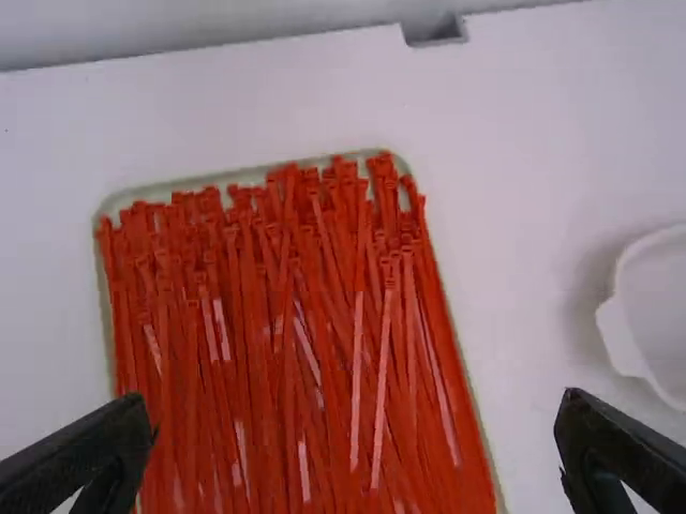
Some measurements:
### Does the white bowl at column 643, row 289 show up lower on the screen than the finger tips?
Nope

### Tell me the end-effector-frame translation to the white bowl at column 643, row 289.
Right by 260 millimeters, down by 113 millimeters, forward by 251 millimeters

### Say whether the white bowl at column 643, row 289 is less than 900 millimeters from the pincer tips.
Yep

